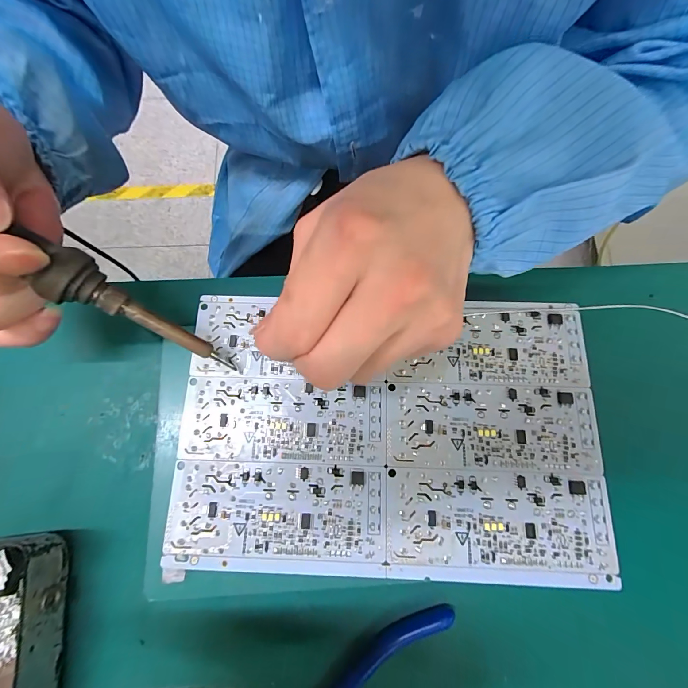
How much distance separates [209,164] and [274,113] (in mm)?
1069

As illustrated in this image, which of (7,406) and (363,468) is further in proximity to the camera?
(7,406)

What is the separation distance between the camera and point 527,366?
0.172 metres

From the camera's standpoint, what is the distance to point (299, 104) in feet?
0.783

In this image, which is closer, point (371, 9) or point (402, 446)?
point (402, 446)

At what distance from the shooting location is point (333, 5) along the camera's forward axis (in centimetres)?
18.9

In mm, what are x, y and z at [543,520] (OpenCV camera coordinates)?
(94, 83, 153)

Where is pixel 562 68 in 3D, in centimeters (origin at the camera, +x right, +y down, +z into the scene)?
(9.6, -12.1, 14.4)

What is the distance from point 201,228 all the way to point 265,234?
82.5 centimetres

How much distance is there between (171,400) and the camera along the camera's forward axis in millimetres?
192

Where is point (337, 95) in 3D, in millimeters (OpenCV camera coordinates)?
(-4, -173, 228)

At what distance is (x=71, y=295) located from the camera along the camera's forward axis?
0.131 meters

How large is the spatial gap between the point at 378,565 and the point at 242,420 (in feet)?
0.310

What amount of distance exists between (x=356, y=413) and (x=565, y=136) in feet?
0.531

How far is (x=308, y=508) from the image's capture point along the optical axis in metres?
0.158

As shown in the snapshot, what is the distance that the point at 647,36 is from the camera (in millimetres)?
183

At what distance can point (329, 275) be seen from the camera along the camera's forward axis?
0.110m

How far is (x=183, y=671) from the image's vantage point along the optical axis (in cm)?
16.3

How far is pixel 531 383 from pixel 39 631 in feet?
0.867

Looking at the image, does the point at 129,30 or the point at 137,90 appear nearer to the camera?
the point at 129,30

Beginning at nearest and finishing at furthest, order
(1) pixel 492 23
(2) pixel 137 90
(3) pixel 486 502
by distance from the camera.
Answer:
(3) pixel 486 502 < (1) pixel 492 23 < (2) pixel 137 90

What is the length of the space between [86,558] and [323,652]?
0.441 feet

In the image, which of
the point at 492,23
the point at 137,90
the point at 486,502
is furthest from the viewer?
the point at 137,90
